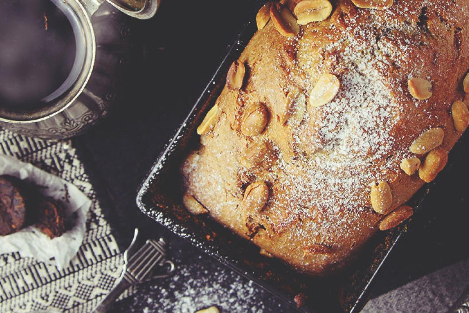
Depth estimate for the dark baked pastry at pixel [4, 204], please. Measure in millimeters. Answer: It's roughly 383 millimetres from the lens.
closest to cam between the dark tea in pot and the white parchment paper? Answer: That would be the dark tea in pot.
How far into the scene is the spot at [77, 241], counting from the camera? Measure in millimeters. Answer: Around 394 millimetres.
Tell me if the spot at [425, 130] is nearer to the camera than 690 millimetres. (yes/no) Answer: yes
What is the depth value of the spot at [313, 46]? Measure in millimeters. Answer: The depth is 322 millimetres.
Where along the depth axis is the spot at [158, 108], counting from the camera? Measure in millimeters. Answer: 398 millimetres, roughly.
